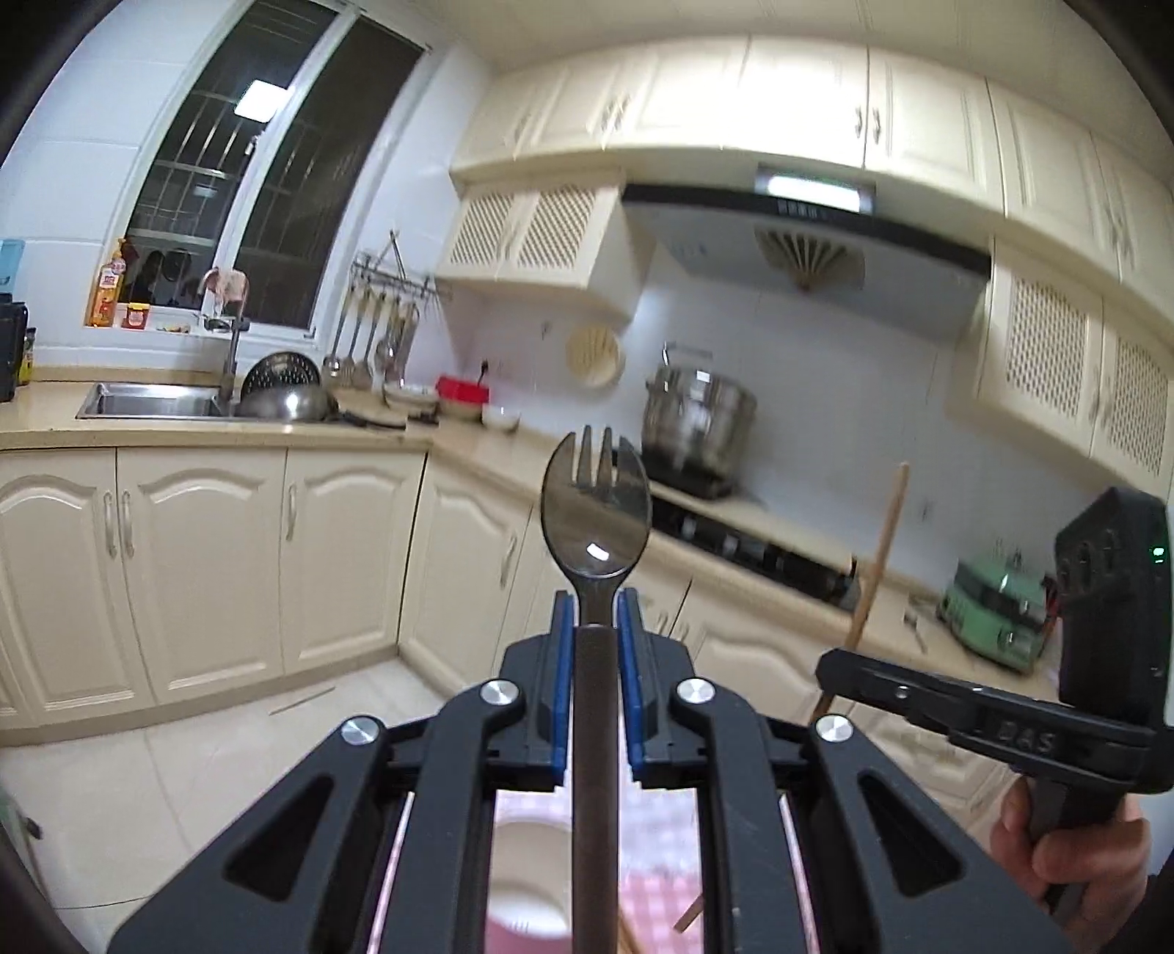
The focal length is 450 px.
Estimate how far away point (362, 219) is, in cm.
124.6
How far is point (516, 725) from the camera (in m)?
0.075
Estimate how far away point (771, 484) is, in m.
1.307
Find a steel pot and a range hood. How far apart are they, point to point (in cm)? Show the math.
Steel pot: at (698, 415), depth ~ 104.3 cm
Range hood: at (894, 273), depth ~ 78.5 cm
Difference in the image plane ~ 55.5 cm
Depth difference = 104.3 - 78.5 = 25.8 cm
Total distance = sqrt(difference in the image plane**2 + depth difference**2) = sqrt(55.5**2 + 25.8**2) = 61.2 cm
